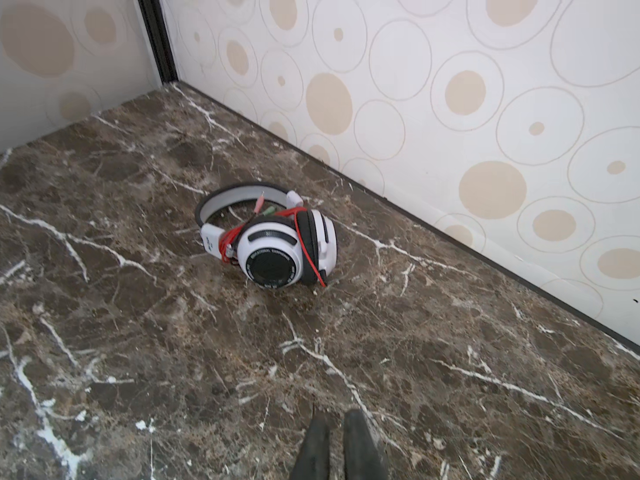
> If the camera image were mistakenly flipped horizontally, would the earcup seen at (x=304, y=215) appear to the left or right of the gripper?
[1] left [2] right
2
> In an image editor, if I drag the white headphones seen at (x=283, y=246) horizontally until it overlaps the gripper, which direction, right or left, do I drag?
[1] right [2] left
1
